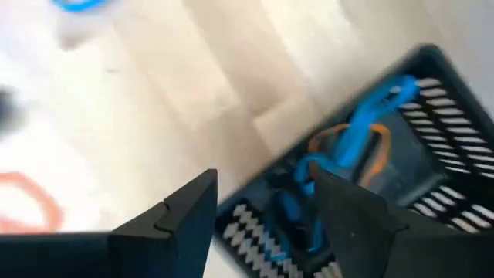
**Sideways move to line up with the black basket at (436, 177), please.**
Right by 12.7 cm

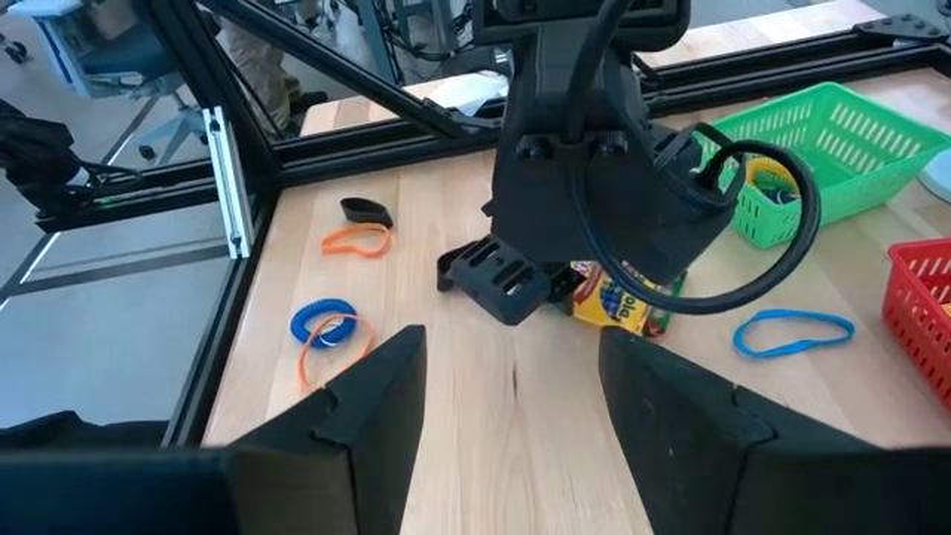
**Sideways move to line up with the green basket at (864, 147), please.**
Right by 31.7 cm

